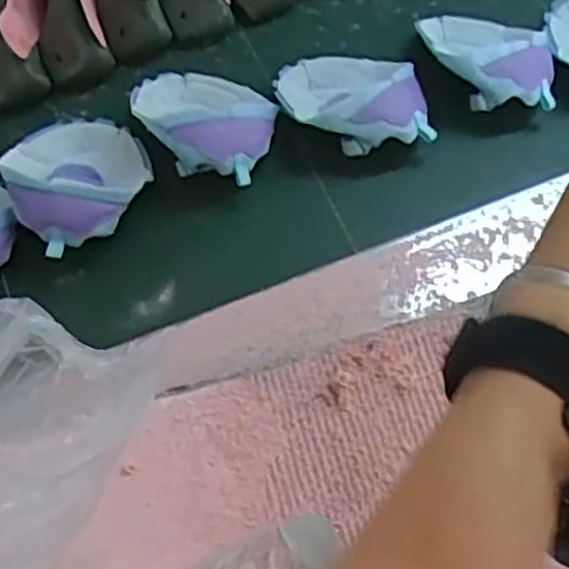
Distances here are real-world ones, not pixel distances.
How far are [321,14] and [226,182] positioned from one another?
0.813ft

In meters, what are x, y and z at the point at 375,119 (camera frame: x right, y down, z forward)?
(0.086, -0.153, 0.690)

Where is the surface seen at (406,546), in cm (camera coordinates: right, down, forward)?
(3.5, 7.6, 20.7)

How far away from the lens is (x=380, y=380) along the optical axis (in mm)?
598

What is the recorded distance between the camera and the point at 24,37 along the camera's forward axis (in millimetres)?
747

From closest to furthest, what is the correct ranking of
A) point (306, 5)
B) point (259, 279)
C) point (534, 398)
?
1. point (534, 398)
2. point (259, 279)
3. point (306, 5)

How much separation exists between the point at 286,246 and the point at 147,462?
24.8 cm

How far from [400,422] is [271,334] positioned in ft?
0.434

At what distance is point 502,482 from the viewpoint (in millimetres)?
204

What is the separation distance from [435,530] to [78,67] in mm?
669

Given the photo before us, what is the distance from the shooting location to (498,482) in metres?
0.205

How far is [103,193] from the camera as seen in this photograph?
25.88 inches

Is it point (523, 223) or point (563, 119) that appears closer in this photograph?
point (523, 223)

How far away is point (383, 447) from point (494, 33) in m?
0.481

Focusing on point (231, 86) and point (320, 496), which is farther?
point (231, 86)

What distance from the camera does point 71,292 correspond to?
678 mm

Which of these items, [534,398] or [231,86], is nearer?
[534,398]

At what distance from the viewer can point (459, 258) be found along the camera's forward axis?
0.663 meters

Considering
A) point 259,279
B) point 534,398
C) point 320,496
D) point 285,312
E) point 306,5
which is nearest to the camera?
point 534,398

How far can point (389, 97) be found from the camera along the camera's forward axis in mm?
698

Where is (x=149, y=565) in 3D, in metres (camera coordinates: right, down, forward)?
(-0.100, 0.209, 0.541)

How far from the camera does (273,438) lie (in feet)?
1.904

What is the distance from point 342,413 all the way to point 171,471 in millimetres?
142
